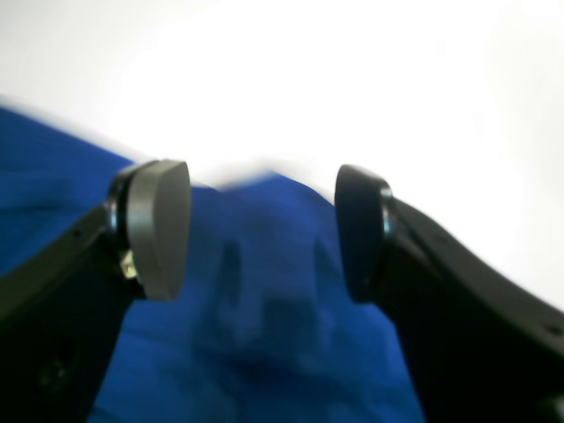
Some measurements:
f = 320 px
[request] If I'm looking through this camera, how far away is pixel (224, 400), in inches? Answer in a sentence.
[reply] The estimated depth of pixel (224, 400) from the camera is 9.5 in.
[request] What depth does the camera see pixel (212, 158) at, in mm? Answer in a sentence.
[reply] Pixel (212, 158) is at a depth of 270 mm.
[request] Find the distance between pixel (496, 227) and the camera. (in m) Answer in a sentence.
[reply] The estimated depth of pixel (496, 227) from the camera is 0.236 m.
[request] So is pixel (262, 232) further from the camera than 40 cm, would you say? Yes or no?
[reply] No.
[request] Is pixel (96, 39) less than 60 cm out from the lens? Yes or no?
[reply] Yes.
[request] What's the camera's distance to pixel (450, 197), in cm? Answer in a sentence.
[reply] Looking through the camera, pixel (450, 197) is about 24.3 cm away.
